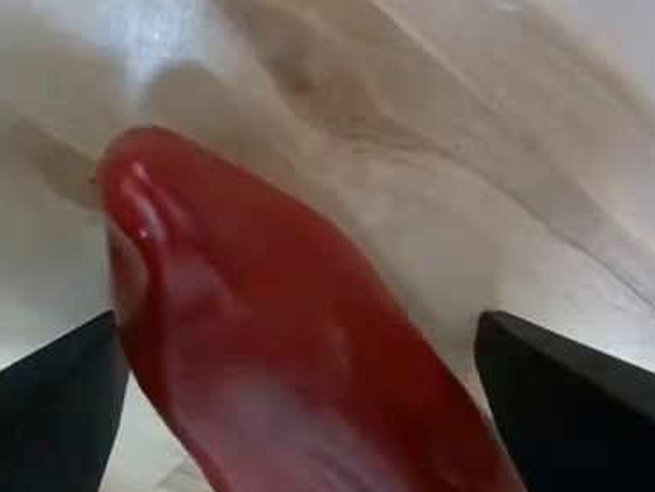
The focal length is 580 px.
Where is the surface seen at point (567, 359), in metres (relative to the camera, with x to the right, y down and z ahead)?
(0.034, 0.016, 0.088)

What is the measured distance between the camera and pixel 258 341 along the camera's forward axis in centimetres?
9.0

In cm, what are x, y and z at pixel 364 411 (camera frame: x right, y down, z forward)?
(0.6, 2.7, 9.8)

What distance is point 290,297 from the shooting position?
0.090 metres

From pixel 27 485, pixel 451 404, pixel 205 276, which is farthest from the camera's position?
pixel 451 404

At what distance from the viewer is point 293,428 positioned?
97mm

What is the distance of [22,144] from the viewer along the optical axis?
8.5 cm

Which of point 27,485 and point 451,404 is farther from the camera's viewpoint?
point 451,404

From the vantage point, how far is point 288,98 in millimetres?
87

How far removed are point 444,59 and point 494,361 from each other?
0.053 m

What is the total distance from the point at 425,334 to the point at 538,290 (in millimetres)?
22

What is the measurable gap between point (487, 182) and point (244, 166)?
39mm

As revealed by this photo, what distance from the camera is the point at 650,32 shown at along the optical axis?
8.7cm

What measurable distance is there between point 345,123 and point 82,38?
4.0 cm

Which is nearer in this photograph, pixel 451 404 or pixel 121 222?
pixel 121 222

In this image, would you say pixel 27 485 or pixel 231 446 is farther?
pixel 231 446

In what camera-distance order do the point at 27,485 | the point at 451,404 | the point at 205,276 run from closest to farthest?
the point at 27,485 → the point at 205,276 → the point at 451,404

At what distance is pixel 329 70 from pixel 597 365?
5.7 centimetres

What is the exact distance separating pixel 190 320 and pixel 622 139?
0.073 meters

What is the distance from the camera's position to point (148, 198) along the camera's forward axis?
0.081 metres

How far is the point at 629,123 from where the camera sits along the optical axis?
9.4 cm

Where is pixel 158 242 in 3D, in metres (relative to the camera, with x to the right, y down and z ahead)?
(-0.025, -0.001, 0.083)

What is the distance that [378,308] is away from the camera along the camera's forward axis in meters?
0.099
